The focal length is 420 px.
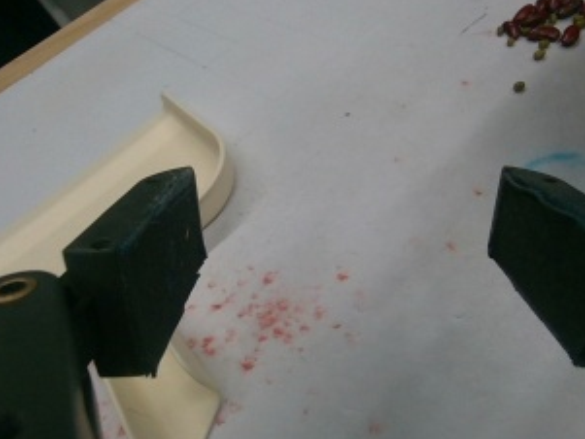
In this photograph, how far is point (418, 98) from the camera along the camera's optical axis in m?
0.220

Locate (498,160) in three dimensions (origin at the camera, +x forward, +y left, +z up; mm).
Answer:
(183, -93, 27)

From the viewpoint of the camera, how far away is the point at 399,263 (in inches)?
6.72

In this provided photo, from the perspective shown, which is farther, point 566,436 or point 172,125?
point 172,125

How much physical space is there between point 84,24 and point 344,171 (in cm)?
37.2

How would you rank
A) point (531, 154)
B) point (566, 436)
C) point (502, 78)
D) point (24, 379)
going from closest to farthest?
point (24, 379) → point (566, 436) → point (531, 154) → point (502, 78)

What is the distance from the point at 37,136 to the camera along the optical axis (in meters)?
0.307

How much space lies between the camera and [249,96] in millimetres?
264

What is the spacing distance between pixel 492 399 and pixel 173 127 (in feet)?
0.714

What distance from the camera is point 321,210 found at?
197mm

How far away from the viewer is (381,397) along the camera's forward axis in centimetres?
14.5

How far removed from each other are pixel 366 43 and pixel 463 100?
8.1 centimetres

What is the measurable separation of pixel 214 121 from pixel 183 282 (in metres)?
0.180

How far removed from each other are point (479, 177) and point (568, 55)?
0.092 metres

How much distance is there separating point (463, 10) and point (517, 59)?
58 mm

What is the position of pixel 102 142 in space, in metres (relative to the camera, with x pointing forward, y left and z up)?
(0.281, 0.121, 0.049)

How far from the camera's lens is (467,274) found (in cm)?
15.9

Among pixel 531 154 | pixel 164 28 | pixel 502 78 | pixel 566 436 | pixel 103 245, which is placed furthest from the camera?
pixel 164 28

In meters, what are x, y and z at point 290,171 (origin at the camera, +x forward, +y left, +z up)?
(0.217, 0.000, 0.024)

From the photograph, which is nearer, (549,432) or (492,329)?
(549,432)

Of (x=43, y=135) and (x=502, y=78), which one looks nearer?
(x=502, y=78)

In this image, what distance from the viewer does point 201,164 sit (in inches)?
9.28

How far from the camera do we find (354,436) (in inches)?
5.53
